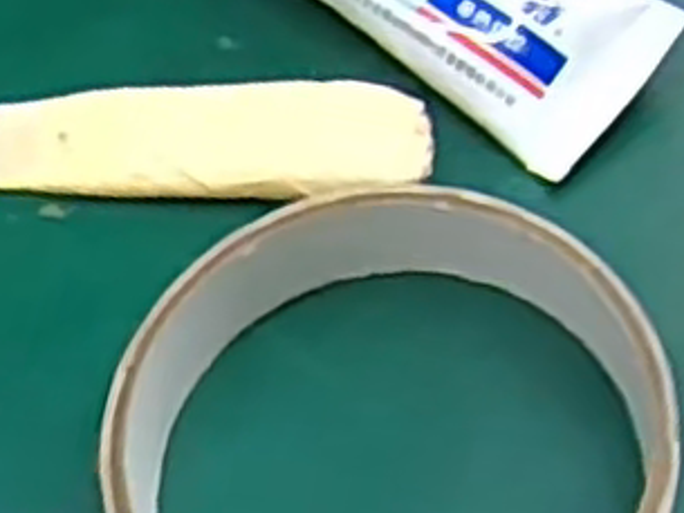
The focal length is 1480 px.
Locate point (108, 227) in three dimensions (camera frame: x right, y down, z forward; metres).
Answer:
(-0.042, -0.005, 0.266)

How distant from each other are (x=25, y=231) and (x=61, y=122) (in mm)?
22

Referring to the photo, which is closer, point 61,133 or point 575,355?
point 575,355

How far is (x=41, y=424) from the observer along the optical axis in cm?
24.8

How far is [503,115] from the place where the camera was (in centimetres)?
26.1

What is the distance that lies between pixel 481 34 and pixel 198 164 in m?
0.06

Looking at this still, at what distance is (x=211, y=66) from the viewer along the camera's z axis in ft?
0.93

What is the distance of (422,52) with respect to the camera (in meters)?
0.27

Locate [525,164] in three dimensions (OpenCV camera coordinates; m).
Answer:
(0.033, -0.016, 0.260)

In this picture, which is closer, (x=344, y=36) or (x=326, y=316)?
(x=326, y=316)

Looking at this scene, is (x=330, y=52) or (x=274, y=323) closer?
(x=274, y=323)

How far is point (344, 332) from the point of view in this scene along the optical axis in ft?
0.81

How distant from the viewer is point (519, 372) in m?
0.24

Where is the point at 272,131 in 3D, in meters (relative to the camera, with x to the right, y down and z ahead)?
(-0.012, -0.023, 0.265)

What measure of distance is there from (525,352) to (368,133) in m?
0.05

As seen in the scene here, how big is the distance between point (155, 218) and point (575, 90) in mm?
78

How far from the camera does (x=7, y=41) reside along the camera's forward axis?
295mm

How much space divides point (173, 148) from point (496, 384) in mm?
74

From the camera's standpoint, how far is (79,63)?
291 mm

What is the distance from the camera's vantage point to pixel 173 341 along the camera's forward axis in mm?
232

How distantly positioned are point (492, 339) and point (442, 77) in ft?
0.17
